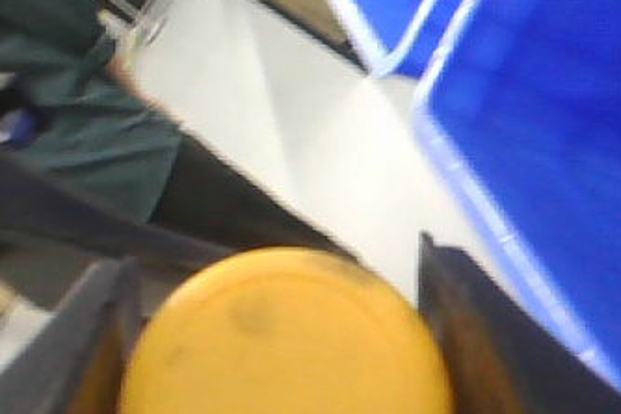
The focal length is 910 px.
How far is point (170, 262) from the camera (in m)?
0.200
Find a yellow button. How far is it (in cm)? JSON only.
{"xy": [287, 413], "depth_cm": 9.7}
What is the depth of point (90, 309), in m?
0.097
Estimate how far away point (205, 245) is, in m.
0.206
